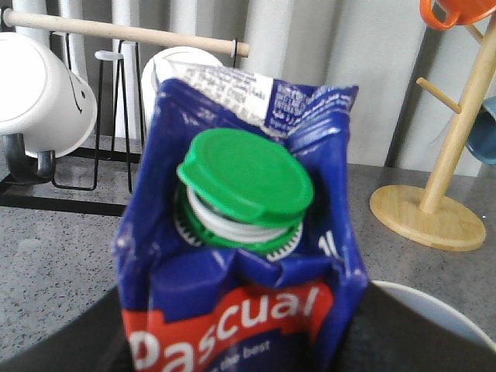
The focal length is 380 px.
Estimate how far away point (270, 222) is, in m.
0.078
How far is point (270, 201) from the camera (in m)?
0.078
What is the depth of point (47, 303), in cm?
28.6
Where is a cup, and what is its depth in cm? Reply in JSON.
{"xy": [47, 102], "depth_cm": 30.2}
